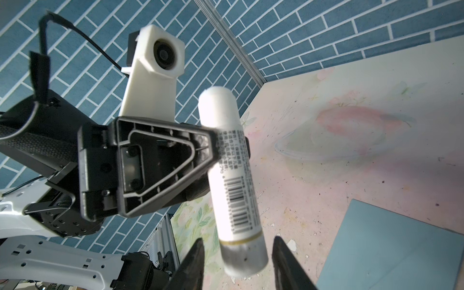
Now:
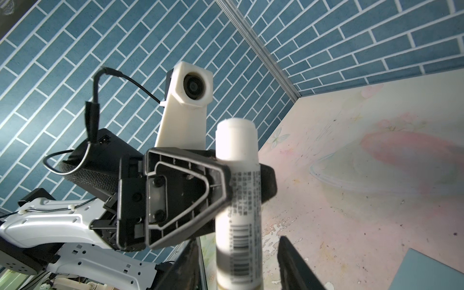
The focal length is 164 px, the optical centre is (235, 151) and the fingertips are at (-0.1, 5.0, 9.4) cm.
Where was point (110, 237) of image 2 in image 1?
[53, 220]
